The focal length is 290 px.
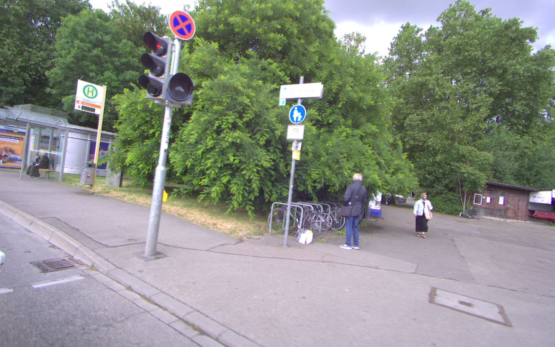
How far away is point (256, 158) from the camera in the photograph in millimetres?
7498

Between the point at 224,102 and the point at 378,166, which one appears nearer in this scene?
the point at 224,102

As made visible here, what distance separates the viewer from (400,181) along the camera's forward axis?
9.03m

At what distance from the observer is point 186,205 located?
31.0 feet

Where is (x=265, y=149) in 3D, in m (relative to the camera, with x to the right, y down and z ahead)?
(-0.34, -0.64, 8.24)

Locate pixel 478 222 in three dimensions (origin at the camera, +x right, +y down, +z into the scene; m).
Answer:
(14.09, 3.30, 20.32)

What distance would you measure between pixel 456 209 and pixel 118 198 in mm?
23108

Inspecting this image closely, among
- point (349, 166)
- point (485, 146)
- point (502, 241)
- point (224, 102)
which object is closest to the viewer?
point (224, 102)

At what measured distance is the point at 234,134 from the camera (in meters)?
7.57

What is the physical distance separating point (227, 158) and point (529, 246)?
13566mm

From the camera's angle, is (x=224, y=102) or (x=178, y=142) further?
(x=178, y=142)

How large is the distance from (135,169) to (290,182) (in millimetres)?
5787

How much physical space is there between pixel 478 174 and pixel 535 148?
12.4m

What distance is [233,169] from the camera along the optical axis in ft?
26.7

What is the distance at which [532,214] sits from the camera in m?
24.2

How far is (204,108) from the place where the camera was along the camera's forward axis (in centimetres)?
920

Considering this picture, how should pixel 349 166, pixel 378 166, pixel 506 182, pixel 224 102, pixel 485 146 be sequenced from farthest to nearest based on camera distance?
pixel 485 146
pixel 506 182
pixel 378 166
pixel 349 166
pixel 224 102

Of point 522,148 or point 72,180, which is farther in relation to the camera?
point 522,148

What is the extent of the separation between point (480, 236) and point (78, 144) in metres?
23.2

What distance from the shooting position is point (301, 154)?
9357 mm

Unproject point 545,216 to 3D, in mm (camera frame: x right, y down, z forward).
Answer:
(22224, 3427, 23996)

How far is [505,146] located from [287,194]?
25.1 metres

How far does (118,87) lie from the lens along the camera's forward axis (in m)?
23.3
